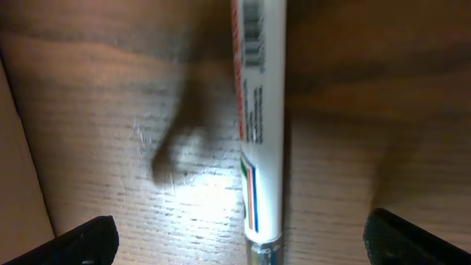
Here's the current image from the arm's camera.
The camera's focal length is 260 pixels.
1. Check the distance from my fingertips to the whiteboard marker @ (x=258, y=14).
Looks like 7.4 centimetres.
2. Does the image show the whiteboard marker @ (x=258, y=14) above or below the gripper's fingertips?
The whiteboard marker @ (x=258, y=14) appears above the gripper's fingertips in the image.
